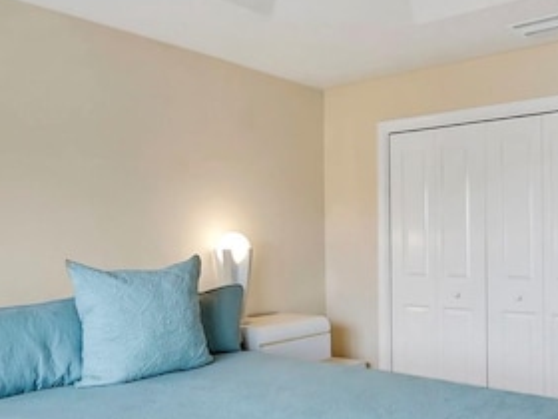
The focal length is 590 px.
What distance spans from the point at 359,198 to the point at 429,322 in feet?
3.47

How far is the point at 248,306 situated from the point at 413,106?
1.77 meters

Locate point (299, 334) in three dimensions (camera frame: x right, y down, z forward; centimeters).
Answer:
(15, 78, 375)

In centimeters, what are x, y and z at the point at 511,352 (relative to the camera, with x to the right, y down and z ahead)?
(146, 90, 350)

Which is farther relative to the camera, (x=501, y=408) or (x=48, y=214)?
(x=48, y=214)

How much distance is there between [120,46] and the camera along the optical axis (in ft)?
11.7

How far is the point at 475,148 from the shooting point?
3.71 metres

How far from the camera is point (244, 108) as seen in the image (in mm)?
4123

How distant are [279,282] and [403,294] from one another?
882mm

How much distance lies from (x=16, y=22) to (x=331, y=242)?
95.0 inches

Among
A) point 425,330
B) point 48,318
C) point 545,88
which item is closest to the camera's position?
point 48,318

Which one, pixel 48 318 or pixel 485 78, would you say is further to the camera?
pixel 485 78

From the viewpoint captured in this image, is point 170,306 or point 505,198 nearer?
point 170,306

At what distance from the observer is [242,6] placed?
312 cm

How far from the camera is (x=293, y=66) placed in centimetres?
407

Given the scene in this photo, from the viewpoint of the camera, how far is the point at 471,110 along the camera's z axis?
146 inches

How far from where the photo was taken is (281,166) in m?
4.33

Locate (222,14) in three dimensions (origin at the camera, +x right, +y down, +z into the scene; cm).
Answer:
(-26, -100, 323)

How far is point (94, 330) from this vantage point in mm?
2787

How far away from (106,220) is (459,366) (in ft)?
7.65

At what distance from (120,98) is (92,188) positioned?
527mm

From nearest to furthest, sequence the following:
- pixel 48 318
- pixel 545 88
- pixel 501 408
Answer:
pixel 501 408 → pixel 48 318 → pixel 545 88

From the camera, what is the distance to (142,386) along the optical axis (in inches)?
104
